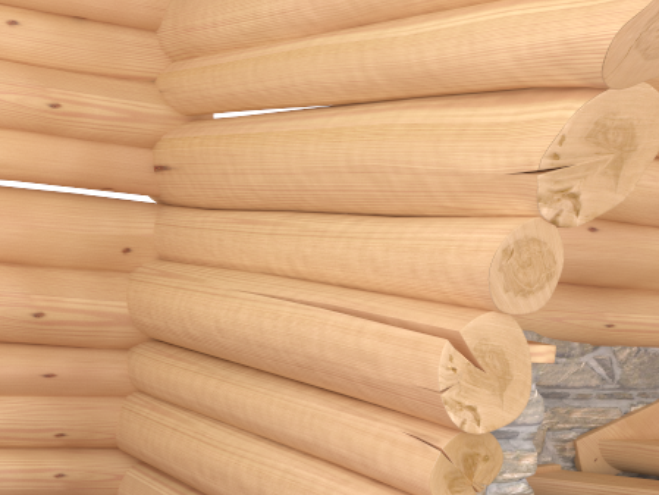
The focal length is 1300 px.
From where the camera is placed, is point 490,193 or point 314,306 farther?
point 314,306

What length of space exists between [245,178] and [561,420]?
206cm

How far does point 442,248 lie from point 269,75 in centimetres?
170

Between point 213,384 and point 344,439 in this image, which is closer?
point 344,439

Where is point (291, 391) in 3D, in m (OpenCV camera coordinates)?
(-0.17, 0.65, 5.88)

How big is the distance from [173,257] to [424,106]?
8.20 ft

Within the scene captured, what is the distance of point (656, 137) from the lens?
4.68 m

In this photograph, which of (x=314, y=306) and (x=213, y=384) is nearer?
(x=314, y=306)

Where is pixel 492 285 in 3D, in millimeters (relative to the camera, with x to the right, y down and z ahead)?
(586, 140, 4728)

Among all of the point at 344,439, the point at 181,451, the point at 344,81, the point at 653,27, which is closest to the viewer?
the point at 653,27

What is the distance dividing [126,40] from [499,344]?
134 inches

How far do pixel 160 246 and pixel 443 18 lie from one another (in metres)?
2.87

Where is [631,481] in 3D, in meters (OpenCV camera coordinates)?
(1.54, 1.19, 6.66)

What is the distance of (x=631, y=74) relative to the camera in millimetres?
4334

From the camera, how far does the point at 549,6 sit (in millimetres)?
4489

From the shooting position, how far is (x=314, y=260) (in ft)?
19.2

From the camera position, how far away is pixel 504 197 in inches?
189

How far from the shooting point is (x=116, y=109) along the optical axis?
7.26 meters

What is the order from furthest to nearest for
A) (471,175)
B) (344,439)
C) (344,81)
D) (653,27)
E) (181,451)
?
(181,451)
(344,81)
(344,439)
(471,175)
(653,27)

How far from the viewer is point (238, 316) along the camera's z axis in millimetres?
6055

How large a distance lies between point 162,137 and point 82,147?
1.51 feet

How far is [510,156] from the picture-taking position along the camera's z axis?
184 inches

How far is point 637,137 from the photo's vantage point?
464 cm
